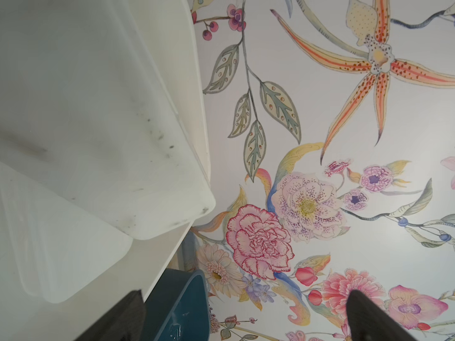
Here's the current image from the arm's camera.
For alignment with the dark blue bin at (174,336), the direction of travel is left.
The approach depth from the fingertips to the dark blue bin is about 7.4 inches.
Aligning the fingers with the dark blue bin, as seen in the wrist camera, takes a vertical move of 14.3 inches down.
